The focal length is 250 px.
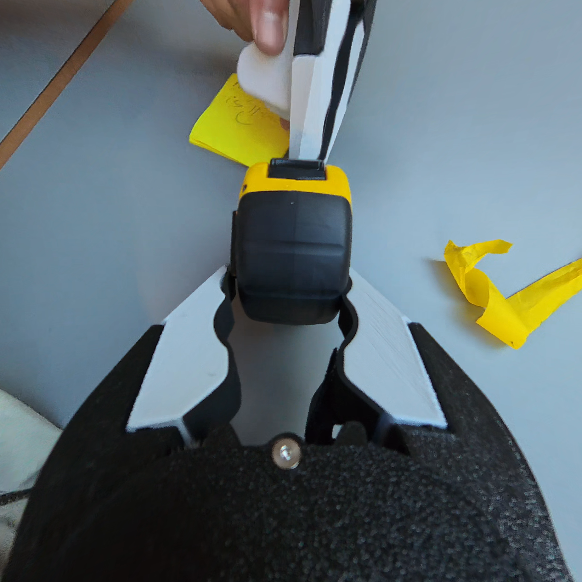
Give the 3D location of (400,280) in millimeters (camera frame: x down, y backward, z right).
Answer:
(-7, -174, 75)

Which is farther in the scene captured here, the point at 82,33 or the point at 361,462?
the point at 82,33

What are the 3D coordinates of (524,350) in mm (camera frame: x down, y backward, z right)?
(38, -163, 149)

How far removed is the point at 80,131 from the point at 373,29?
272 mm

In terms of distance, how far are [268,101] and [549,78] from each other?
0.796 feet

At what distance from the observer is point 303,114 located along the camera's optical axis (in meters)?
0.136

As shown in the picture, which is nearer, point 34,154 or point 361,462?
point 361,462

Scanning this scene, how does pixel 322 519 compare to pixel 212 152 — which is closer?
pixel 322 519

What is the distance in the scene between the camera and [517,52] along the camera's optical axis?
0.714 ft

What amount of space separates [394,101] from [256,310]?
21.7cm

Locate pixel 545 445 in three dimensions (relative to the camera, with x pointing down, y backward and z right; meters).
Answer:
(0.091, -0.150, 0.150)

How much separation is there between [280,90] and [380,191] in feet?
0.311

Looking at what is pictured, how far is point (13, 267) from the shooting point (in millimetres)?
184

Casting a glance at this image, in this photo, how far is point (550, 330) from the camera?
0.166 m

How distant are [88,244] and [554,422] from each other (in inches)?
13.00

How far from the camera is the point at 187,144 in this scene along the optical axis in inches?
8.12

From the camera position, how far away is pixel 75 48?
0.234 m

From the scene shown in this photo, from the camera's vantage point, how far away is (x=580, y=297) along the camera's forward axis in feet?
0.558

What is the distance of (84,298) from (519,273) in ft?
0.989

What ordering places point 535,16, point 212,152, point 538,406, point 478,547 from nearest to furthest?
point 478,547 → point 538,406 → point 212,152 → point 535,16

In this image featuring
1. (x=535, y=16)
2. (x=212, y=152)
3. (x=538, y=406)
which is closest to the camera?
(x=538, y=406)

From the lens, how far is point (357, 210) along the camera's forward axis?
187mm

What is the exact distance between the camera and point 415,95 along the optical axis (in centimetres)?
21.0
